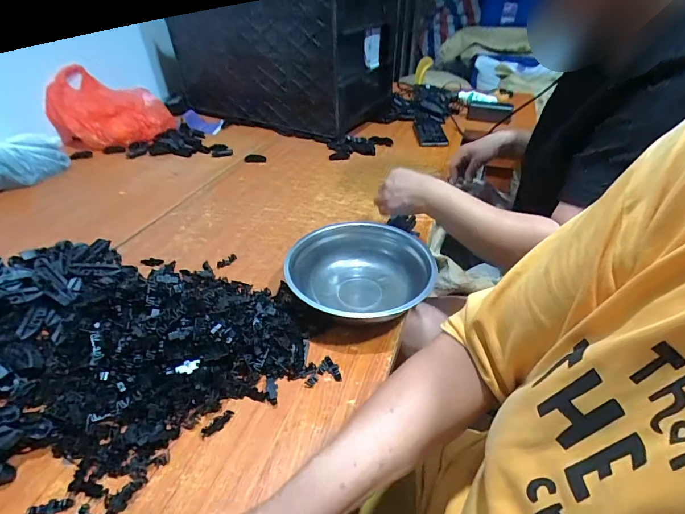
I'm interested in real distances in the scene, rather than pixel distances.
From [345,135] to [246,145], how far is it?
12.10 inches

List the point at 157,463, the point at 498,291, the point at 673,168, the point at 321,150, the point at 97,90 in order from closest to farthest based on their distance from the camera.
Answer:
the point at 673,168
the point at 498,291
the point at 157,463
the point at 321,150
the point at 97,90

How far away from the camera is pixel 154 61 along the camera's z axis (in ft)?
4.151

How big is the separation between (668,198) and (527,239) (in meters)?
0.329

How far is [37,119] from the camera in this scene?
1031 millimetres

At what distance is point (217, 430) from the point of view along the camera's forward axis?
15.36 inches

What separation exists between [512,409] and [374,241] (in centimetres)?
36.7

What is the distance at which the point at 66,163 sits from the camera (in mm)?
941

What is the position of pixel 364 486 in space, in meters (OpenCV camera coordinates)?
(0.015, 0.161, 0.264)

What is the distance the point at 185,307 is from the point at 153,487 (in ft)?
0.591

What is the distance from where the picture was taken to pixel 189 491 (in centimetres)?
34.6

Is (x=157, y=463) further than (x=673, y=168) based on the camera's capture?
Yes

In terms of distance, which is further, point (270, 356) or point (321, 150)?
point (321, 150)

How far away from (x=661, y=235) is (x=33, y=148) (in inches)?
45.01

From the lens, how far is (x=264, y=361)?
0.438m

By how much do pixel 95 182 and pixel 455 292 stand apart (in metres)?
0.823

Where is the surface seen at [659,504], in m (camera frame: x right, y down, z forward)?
(0.134, 0.105, 0.160)

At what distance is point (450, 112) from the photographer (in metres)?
1.289

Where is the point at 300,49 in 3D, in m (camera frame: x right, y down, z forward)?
(-0.110, -0.548, 0.998)

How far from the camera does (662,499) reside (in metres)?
0.159

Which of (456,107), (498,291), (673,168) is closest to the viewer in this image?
(673,168)

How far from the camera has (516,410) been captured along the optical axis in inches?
9.99

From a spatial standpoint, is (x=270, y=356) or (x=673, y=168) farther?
(x=270, y=356)
